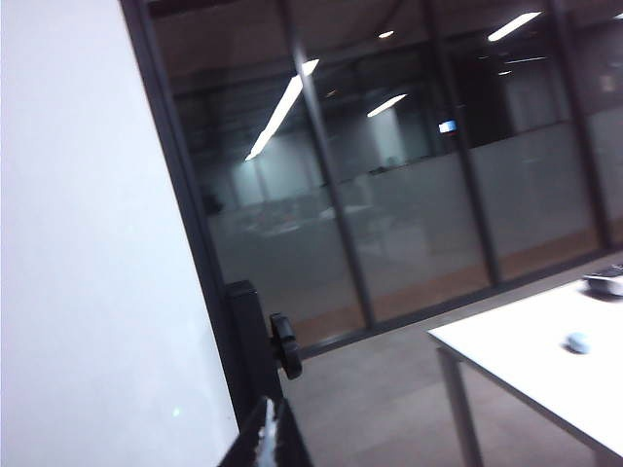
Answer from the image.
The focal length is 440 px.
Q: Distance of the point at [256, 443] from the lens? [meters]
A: 0.08m
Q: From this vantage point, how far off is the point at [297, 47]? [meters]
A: 2.74m
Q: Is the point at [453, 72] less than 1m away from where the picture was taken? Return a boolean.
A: False
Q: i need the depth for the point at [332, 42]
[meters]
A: 2.78m
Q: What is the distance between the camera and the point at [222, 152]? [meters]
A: 2.69m
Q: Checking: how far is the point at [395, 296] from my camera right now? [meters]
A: 2.99m
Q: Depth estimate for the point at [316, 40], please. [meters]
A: 2.76m
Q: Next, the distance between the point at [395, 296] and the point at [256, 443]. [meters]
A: 2.99m
